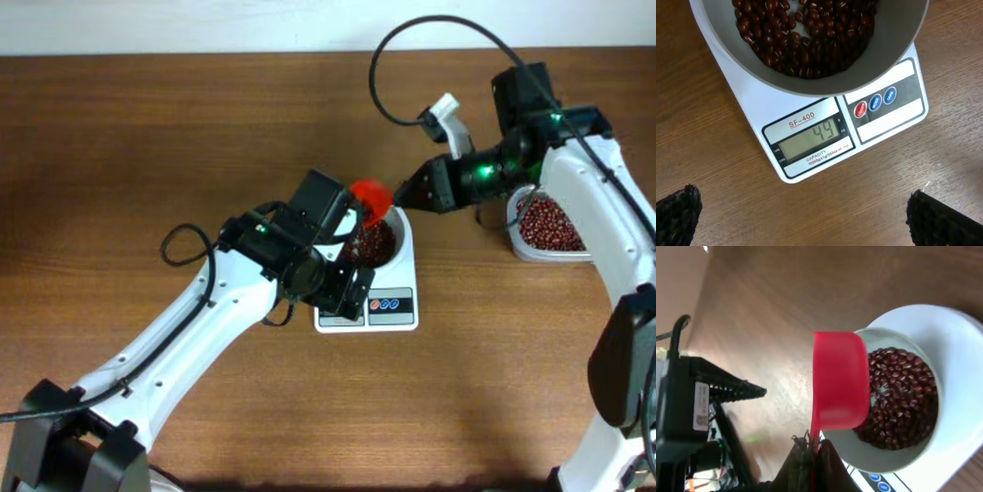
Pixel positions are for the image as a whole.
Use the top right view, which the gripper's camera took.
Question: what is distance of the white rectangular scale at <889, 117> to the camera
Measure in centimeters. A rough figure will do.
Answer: 20

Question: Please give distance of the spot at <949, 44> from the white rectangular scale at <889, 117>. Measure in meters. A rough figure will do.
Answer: 0.10

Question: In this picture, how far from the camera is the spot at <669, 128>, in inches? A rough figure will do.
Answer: 7

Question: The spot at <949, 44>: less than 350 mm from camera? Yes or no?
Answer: yes

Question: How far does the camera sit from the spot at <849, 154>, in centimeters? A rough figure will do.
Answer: 21

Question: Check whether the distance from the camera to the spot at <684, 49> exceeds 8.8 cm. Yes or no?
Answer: yes

